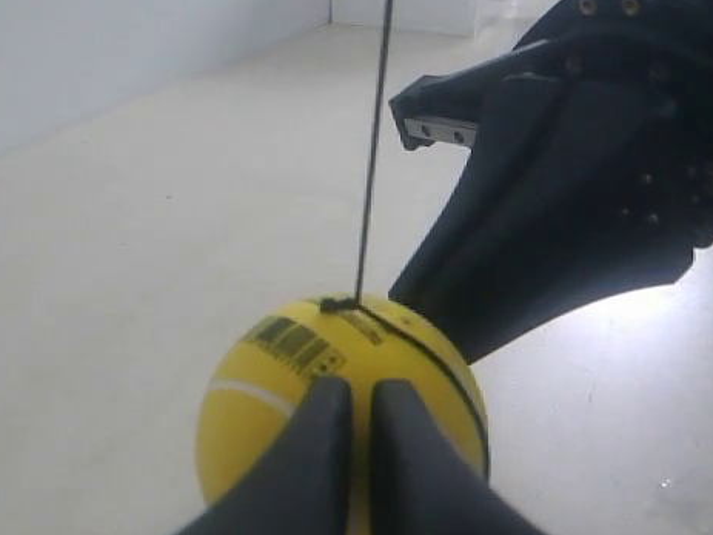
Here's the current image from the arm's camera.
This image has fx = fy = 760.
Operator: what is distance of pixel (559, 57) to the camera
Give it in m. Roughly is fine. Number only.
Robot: 0.20
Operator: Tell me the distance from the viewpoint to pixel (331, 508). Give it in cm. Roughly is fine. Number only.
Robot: 8
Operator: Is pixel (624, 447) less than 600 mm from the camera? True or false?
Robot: True
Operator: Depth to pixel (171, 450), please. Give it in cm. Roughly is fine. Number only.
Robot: 34
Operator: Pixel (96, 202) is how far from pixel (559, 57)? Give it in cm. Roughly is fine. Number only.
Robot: 44
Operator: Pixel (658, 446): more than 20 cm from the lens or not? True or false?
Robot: True
